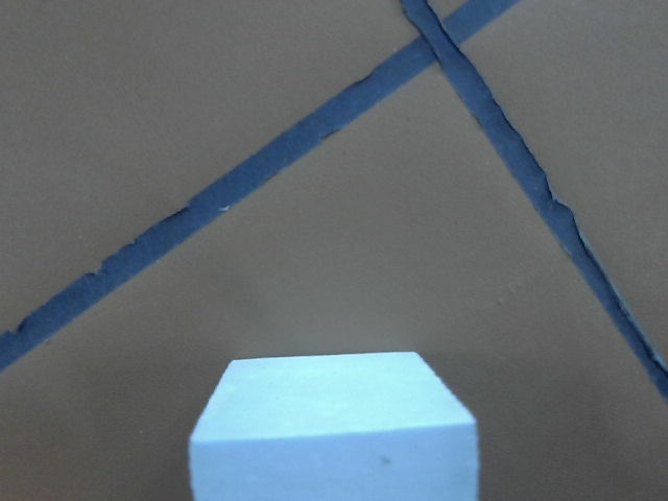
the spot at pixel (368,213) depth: 6.2 inches
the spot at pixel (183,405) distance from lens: 6.2 inches
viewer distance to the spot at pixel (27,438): 6.2 inches
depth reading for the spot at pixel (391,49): 6.2 inches
